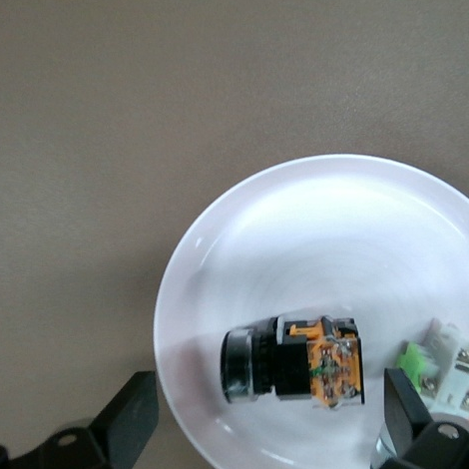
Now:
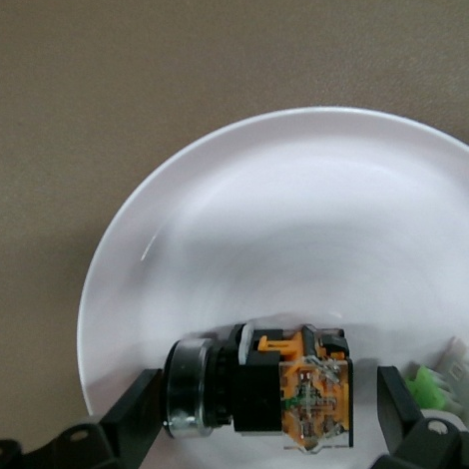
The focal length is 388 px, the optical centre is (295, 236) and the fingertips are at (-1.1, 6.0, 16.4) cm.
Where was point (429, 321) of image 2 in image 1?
[416, 306]
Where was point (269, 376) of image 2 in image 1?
[300, 352]
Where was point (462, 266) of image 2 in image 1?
[439, 264]
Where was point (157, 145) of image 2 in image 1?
[206, 184]
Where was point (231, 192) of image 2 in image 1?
[262, 219]
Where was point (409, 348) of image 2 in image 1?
[402, 328]
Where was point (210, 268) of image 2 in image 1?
[248, 277]
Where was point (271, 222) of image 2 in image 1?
[294, 239]
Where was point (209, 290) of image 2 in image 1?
[248, 293]
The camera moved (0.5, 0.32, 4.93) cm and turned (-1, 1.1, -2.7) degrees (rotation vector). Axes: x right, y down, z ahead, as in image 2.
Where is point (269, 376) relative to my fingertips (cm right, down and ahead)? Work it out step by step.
In image 1: (300, 352)
Lens distortion: small
Corrected for the turn = (300, 352) rotated by (1, -1.1, 2.7) degrees = (287, 345)
Shift in y = 345 - 376 = -31 px
Pixels from centre = 345 - 236 = 109 px
Depth = (focal length · move down - pixels from centre · move ahead) / shift = (388 · 0.32 - 109 · 4.93) / (-31) = (124.16 - 537.37) / (-31) = -413.21 / (-31) = 13.3 cm
Right of the camera = (x - centre x) · depth / focal length = (269 - 295) · 13.3 / 388 = -0.9 cm
Down from the camera = (y - centre y) · depth / focal length = (376 - 236) · 13.3 / 388 = 4.8 cm
Offset = (right, down, depth) - fingertips = (-0.9, 4.8, 13.3) - (-1.1, 6.0, 16.4) = (0.2, -1.2, -3.1) cm
Would the fingertips close on that exact spot? maybe
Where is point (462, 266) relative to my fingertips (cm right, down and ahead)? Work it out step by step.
In image 1: (439, 264)
Lens distortion: small
Corrected for the turn = (439, 264) rotated by (1, -1.1, 2.7) degrees = (429, 264)
Shift in x = 429 - 462 = -33 px
Pixels from centre = 429 - 295 = 134 px
Depth = (focal length · move right - pixels from centre · move ahead) / shift = (388 · 0.5 - 134 · 4.93) / (-33) = (194 - 660.62) / (-33) = -466.62 / (-33) = 14.1 cm
Right of the camera = (x - centre x) · depth / focal length = (462 - 295) · 14.1 / 388 = 6.1 cm
Down from the camera = (y - centre y) · depth / focal length = (266 - 236) · 14.1 / 388 = 1.1 cm
Offset = (right, down, depth) - fingertips = (6.1, 1.1, 14.1) - (-1.1, 6.0, 16.4) = (7.2, -4.9, -2.3) cm
Would the fingertips close on that exact spot? no
